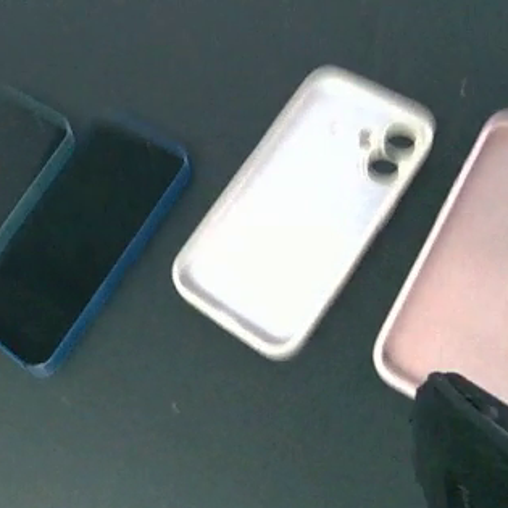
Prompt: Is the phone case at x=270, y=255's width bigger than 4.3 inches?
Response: no

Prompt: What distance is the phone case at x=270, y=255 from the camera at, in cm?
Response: 33.2 centimeters

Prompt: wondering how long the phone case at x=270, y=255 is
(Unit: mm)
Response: 159 millimeters

